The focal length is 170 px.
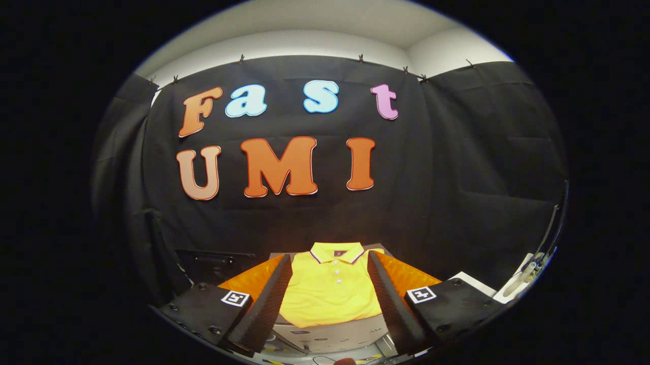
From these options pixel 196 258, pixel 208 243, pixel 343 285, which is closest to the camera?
pixel 343 285

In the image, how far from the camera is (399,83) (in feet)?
3.129

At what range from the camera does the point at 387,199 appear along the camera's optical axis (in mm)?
986

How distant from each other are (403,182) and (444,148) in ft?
1.485

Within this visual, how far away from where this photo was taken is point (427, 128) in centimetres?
102.5

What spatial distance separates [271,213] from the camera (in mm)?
820

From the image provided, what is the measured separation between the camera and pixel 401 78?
3.140 ft

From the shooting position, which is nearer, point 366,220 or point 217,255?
point 217,255

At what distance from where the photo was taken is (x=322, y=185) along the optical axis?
0.864 m

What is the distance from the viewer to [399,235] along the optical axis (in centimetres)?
105.9

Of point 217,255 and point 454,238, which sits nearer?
point 217,255

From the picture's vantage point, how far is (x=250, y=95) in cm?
73.8

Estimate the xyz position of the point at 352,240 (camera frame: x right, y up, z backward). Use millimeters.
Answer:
(138, -359, -964)

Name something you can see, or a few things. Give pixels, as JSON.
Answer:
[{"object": "light-coloured box-like appliance", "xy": [332, 337]}, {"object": "small square black-and-white marker", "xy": [236, 298]}]

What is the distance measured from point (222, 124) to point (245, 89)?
0.284 metres

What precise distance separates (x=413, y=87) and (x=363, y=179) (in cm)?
102.8

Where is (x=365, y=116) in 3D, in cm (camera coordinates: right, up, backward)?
(21.8, 50.2, -89.4)

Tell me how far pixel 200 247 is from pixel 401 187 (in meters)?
1.383
